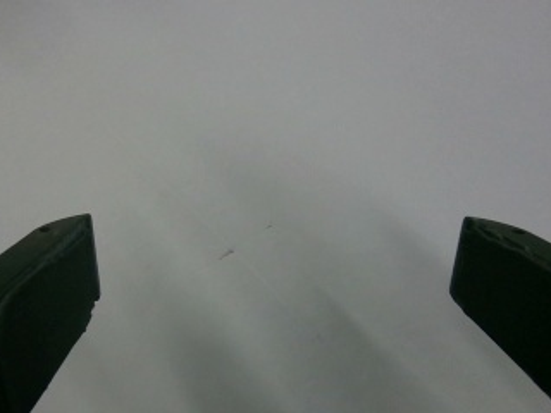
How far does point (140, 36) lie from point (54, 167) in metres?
0.086

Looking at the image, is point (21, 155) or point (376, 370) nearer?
point (376, 370)

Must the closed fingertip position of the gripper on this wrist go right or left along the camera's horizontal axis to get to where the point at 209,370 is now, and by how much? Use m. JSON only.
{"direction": "left", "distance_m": 0.020}

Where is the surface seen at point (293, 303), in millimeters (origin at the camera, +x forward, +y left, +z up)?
(128, -6, -33)

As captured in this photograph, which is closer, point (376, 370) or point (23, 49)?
point (376, 370)

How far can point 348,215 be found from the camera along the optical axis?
0.145 m

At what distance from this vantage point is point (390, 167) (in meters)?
0.157

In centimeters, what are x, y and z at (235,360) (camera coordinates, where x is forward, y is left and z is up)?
(11.8, 1.3, -4.9)

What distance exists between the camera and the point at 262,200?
0.481ft

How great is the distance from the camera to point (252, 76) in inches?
7.03

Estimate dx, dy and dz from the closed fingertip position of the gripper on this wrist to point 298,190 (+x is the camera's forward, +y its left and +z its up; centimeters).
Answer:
(3.7, -1.0, 1.3)

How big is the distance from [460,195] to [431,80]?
2.49 inches

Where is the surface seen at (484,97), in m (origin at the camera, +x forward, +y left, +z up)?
(0.179, -0.095, 0.050)

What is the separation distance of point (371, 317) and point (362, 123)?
0.276 feet

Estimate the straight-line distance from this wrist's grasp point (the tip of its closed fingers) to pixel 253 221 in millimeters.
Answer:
30

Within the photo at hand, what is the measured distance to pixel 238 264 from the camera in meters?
0.133

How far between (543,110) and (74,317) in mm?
201

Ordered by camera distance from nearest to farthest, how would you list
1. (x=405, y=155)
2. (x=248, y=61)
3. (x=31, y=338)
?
(x=31, y=338) < (x=405, y=155) < (x=248, y=61)

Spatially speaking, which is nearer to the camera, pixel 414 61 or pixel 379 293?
pixel 379 293

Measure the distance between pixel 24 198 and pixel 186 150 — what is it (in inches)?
2.64

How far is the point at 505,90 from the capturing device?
0.182 meters

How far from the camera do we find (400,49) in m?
0.193

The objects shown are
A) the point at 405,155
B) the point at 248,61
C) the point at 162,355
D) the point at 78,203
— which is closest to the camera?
the point at 162,355

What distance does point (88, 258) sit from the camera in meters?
0.077

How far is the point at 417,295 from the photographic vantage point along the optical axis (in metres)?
0.132

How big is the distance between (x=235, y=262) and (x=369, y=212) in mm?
55

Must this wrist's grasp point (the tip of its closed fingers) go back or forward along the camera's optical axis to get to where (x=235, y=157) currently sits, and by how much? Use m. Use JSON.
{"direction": "forward", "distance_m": 0.043}
